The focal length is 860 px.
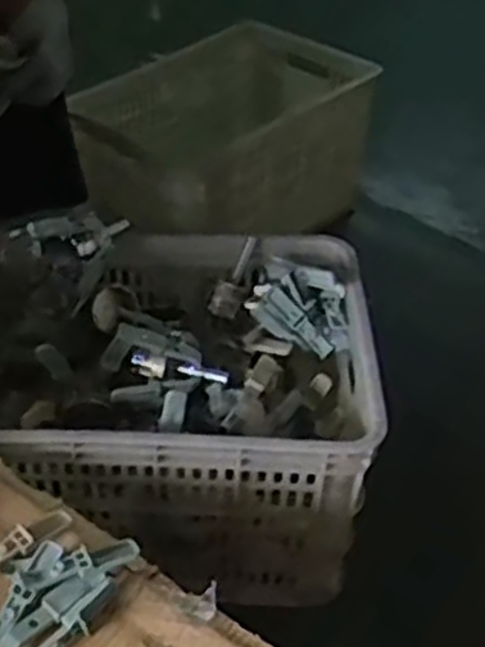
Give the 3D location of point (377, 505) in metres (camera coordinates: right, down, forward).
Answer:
(0.157, 0.216, 1.029)

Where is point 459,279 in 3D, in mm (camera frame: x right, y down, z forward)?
(367, -71, 1544)

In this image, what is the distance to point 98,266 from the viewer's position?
3.303 feet

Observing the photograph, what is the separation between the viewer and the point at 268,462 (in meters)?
0.828

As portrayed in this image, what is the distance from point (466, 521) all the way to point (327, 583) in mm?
172

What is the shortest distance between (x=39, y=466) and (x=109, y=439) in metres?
0.092

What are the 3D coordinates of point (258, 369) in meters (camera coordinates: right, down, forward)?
(0.016, 0.054, 0.990)

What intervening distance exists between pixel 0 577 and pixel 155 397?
0.999ft

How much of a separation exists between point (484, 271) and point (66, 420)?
856mm

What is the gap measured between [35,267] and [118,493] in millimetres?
309

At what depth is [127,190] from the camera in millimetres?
1331

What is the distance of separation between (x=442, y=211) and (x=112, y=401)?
0.902 m

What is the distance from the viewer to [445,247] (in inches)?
59.97

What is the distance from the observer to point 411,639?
1.106m

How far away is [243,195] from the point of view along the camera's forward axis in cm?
141.8

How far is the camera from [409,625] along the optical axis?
3.604 feet

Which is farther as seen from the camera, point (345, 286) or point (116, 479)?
point (345, 286)

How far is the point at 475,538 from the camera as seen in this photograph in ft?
3.321

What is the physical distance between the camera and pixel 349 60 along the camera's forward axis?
1.525 metres
